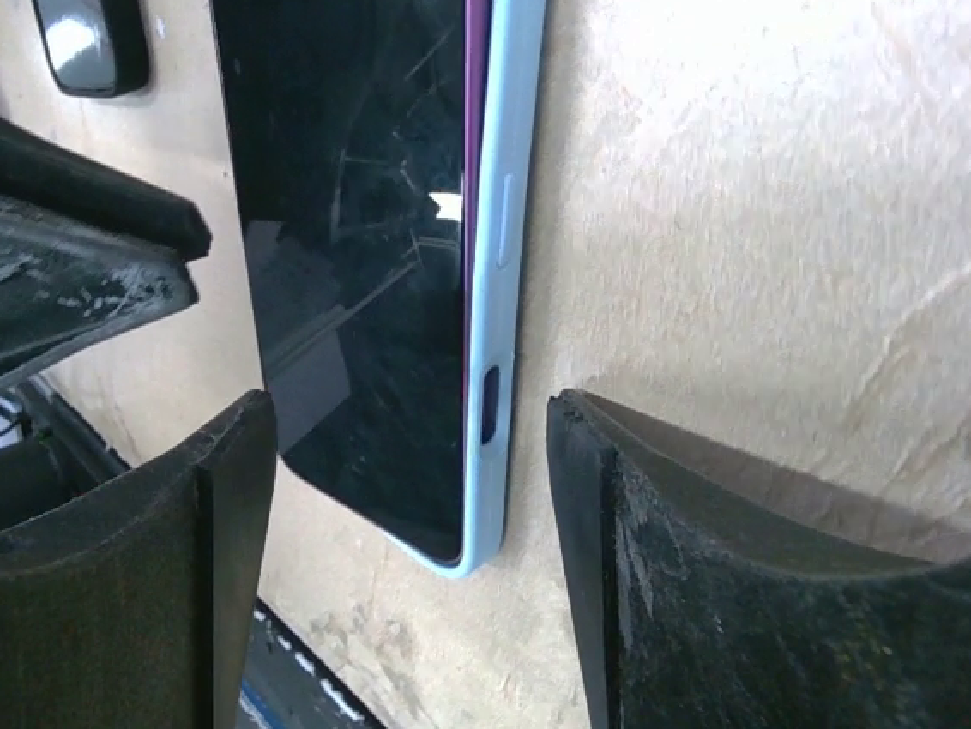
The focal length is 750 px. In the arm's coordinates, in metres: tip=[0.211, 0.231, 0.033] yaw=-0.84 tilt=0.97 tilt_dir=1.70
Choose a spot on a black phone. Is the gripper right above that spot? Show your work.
Black phone: pixel (66, 9)
Where the gripper would land: (448, 390)
Offset right in the image ≈ -0.199 m
Offset up in the image ≈ 0.073 m
Image right, in the arm's axes = (cos(yaw), sin(yaw)) = (cos(-0.84), sin(-0.84)) = (0.667, -0.745)
Image up, in the arm's axes = (-sin(yaw), cos(yaw)) = (0.745, 0.667)
Move = offset right × image right + offset up × image up = -0.199 × (0.667, -0.745) + 0.073 × (0.745, 0.667) = (-0.078, 0.197) m
Goal = tip + move = (0.211, 0.231) + (-0.078, 0.197) = (0.133, 0.428) m
Distance to move = √((-0.078)² + 0.197²) = 0.212 m
Lined up (within 0.02 m)? 0.212 ≥ 0.02, so no
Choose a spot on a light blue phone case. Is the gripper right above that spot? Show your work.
Light blue phone case: pixel (500, 292)
Where the gripper would land: (448, 390)
Offset right in the image ≈ 0.009 m
Offset up in the image ≈ 0.023 m
Image right, in the arm's axes = (cos(yaw), sin(yaw)) = (cos(-0.84), sin(-0.84)) = (0.667, -0.745)
Image up, in the arm's axes = (-sin(yaw), cos(yaw)) = (0.745, 0.667)
Move = offset right × image right + offset up × image up = 0.009 × (0.667, -0.745) + 0.023 × (0.745, 0.667) = (0.023, 0.009) m
Goal = tip + move = (0.211, 0.231) + (0.023, 0.009) = (0.234, 0.240) m
Distance to move = √(0.023² + 0.009²) = 0.025 m
Lined up (within 0.02 m)? 0.025 ≥ 0.02, so no
